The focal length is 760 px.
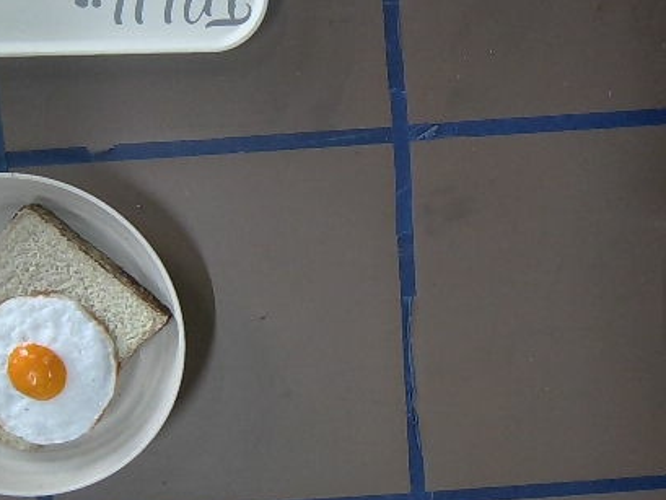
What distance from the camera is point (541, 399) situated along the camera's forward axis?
0.478m

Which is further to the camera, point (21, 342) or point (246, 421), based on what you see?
point (246, 421)

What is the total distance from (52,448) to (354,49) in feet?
1.021

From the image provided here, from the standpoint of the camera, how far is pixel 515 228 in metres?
0.463

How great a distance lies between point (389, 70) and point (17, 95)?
8.78 inches

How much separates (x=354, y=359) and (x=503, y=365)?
0.096 m

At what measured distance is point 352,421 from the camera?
1.595 ft

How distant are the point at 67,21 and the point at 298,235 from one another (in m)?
0.184

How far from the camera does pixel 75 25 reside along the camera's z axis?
457 mm

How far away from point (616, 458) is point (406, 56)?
290 millimetres

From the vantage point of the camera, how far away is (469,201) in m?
0.462

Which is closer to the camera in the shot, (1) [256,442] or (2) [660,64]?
(2) [660,64]

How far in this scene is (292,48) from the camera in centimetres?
45.4

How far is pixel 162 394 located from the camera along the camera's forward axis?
0.472 metres

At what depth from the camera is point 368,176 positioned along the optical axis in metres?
0.463

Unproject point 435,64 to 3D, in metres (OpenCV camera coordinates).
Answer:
(0.061, -0.111, 0.451)

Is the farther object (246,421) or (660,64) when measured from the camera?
(246,421)

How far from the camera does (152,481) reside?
1.636ft

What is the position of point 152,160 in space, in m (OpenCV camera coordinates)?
(-0.109, -0.054, 0.468)

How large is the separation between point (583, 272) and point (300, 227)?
179 millimetres

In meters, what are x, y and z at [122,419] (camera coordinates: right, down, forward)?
(-0.131, 0.106, 0.483)
